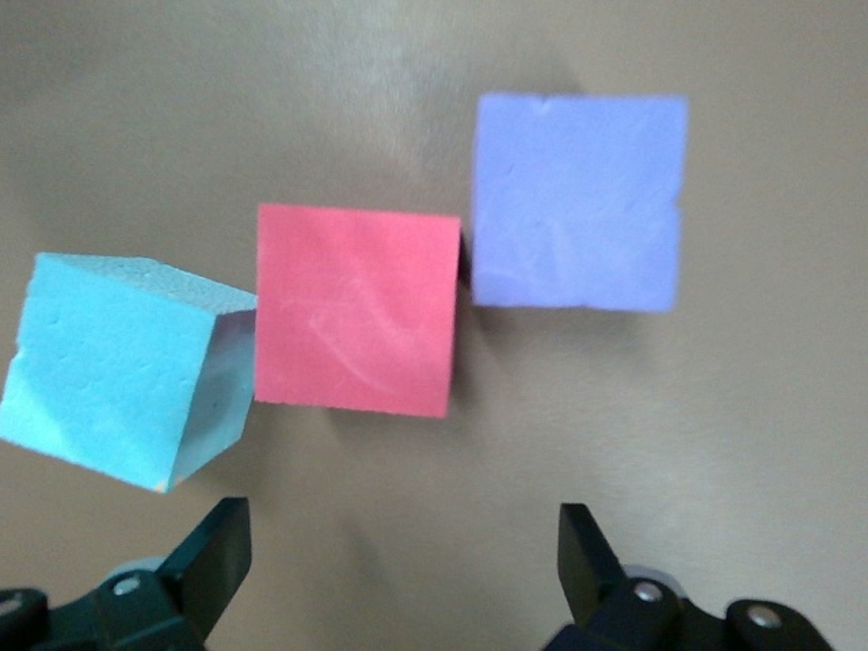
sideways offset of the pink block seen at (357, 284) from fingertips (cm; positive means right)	-1.3
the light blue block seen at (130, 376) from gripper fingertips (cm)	9.8
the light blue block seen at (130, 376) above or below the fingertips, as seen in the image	above
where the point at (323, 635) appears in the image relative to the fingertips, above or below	below
